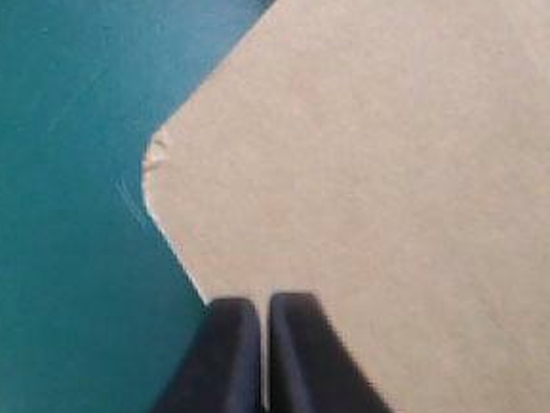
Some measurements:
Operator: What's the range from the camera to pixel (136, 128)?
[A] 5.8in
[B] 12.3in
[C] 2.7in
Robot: B
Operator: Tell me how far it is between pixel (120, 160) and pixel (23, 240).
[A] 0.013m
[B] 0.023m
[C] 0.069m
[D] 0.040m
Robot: D
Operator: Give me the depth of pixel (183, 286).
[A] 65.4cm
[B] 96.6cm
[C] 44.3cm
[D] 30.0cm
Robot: D
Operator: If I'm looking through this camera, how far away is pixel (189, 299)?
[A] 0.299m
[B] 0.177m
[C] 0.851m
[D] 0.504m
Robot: A
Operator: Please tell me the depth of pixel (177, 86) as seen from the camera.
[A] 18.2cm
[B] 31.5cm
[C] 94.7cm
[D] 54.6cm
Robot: B
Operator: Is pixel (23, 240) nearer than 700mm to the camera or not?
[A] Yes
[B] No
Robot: A
